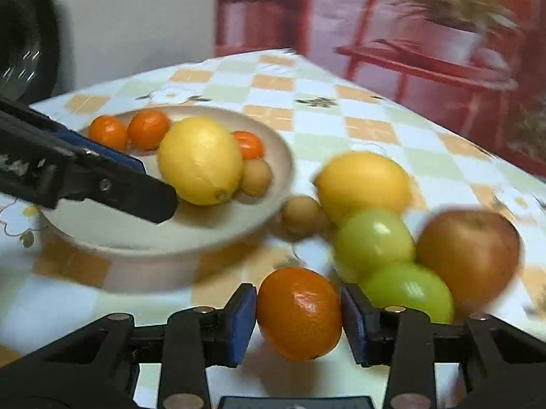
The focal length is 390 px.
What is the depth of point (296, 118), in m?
0.394
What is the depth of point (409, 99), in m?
0.861
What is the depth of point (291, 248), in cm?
24.0
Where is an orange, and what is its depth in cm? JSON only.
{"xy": [299, 314], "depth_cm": 12.6}
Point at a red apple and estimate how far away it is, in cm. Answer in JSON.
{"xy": [470, 252], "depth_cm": 18.0}
